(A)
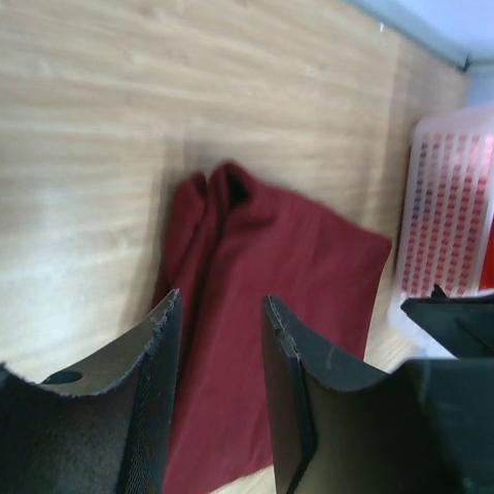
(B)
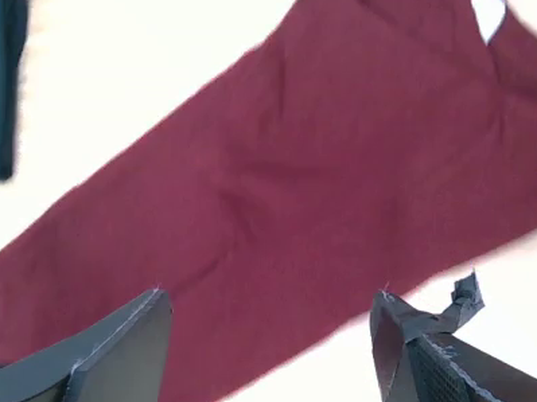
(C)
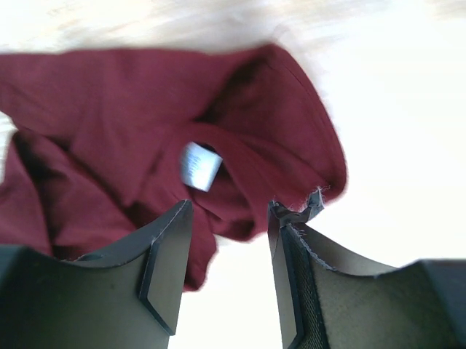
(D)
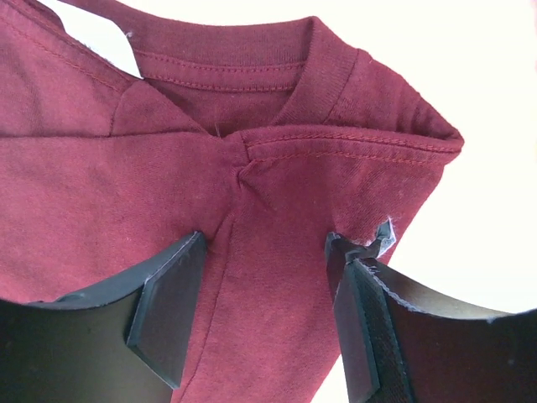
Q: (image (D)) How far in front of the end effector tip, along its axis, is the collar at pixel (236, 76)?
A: 41 millimetres
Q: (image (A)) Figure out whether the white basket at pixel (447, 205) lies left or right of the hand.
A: Right
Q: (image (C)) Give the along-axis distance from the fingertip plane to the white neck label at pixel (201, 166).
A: 36 millimetres
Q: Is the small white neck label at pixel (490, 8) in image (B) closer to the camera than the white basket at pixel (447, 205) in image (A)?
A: Yep
